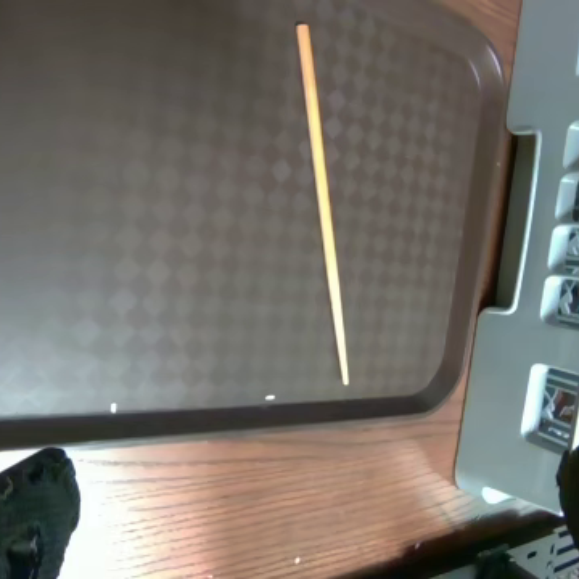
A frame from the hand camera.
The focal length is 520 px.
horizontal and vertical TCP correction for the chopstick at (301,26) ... Left: 1 cm / up: 8 cm.
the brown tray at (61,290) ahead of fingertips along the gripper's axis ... 17 cm.
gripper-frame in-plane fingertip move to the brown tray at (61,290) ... Left: 13 cm / down: 5 cm.
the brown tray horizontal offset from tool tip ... Left: 13 cm.
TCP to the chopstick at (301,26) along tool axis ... 29 cm.
